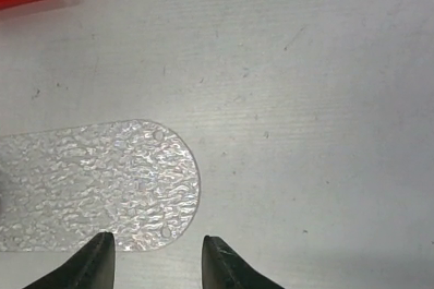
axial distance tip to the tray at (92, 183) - 18.0cm
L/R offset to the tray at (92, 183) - 6.4cm to the left
